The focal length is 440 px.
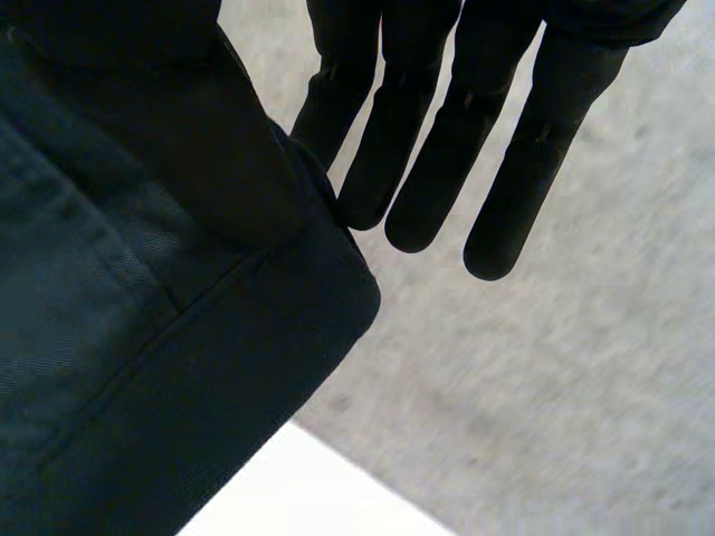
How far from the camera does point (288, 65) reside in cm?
67.9

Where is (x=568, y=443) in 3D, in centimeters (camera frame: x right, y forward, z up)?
(28.9, 58.9, -24.2)

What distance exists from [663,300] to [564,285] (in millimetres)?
116

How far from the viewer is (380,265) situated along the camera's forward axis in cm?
64.9

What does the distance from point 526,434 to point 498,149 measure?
15.57 inches

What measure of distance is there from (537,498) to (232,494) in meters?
0.411

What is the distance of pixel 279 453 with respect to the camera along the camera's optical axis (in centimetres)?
60.0

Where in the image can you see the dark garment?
(133,370)

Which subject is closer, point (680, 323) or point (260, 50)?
point (680, 323)

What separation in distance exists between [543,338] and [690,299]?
18.0 centimetres

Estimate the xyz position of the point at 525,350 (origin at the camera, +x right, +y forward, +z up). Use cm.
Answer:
(23.4, 59.8, -11.7)

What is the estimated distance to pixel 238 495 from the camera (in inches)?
19.46

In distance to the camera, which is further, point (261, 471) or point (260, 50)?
point (260, 50)

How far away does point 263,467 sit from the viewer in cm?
55.9

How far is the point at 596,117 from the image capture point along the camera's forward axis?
0.565 m

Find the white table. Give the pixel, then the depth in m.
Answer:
(303,490), 0.554 m

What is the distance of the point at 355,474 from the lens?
2.126ft

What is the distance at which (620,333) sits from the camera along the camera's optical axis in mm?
565
